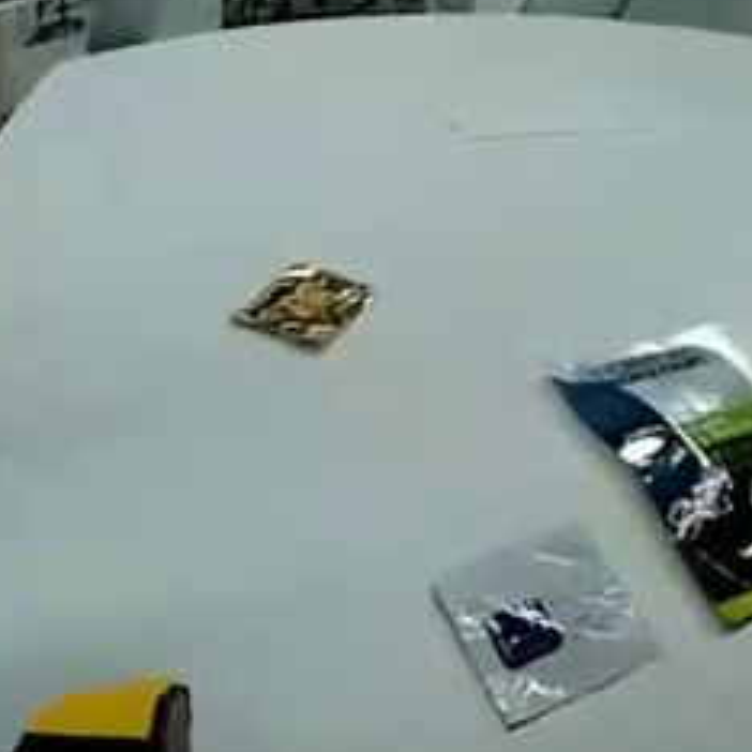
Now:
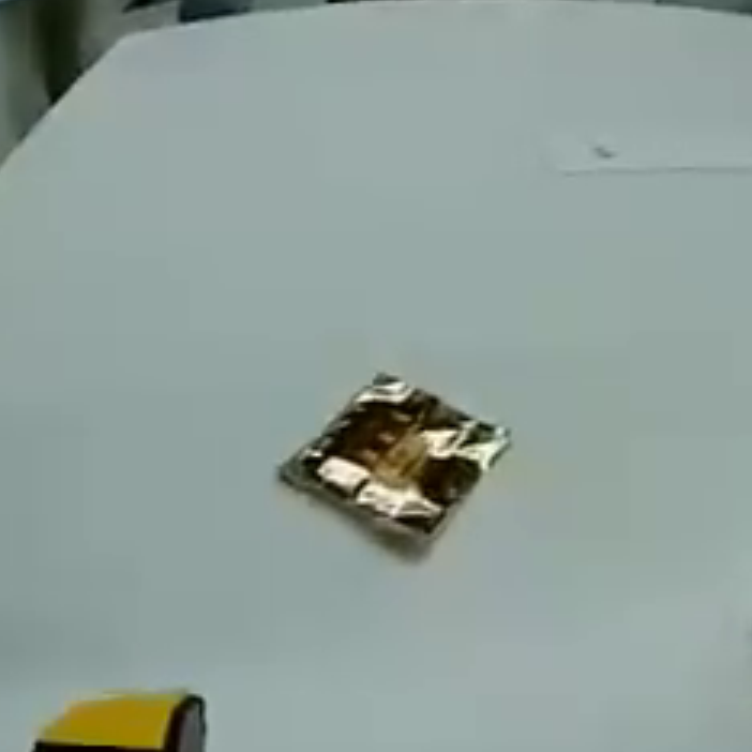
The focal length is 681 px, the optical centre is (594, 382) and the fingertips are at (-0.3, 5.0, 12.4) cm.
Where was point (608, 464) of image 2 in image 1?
[446, 305]
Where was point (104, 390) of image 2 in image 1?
[98, 289]
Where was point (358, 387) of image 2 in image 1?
[280, 271]
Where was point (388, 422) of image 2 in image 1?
[301, 288]
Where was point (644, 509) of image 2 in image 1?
[469, 326]
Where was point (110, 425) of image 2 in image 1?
[106, 307]
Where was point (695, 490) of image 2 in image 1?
[505, 316]
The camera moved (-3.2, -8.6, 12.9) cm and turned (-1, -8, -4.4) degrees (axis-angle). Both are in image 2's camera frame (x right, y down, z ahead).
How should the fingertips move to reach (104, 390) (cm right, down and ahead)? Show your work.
Match in image 1: (98, 289)
Lens distortion: too large to triangulate
Depth by eye ~ 23.9 cm
Right of the camera ~ -21.2 cm
Down from the camera ~ 0.3 cm
From the fingertips = (right, down, depth) - fingertips = (-21.2, 0.3, 23.9) - (-0.3, 5.0, 12.4) = (-20.9, -4.7, 11.5) cm
Is that point where the fingertips would close? no
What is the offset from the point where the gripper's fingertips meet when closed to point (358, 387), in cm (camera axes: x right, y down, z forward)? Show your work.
Match in image 1: (280, 271)
Lens distortion: too large to triangulate
Depth by eye ~ 26.4 cm
Right of the camera ~ -9.5 cm
Down from the camera ~ 0.2 cm
From the fingertips = (right, down, depth) - fingertips = (-9.5, 0.2, 26.4) - (-0.3, 5.0, 12.4) = (-9.2, -4.8, 14.0) cm
Is that point where the fingertips would close? no
